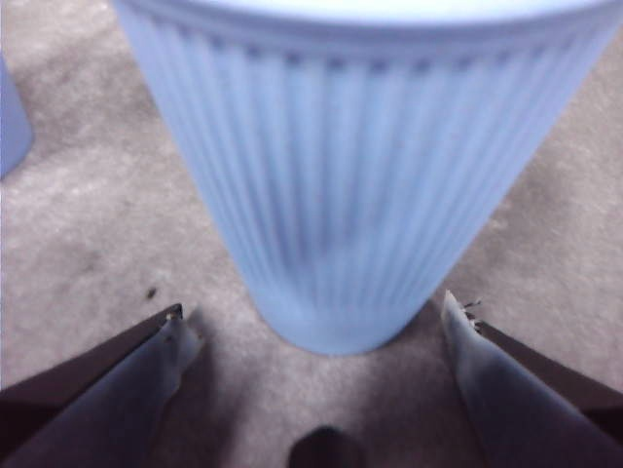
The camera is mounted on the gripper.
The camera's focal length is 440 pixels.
> To line the tool tip up with the cup @ (354,185), do you move up or down in the image?
A) down B) up
B) up
> Side offset from my fingertips to the cup @ (354,185)?
Right: 0.5 cm
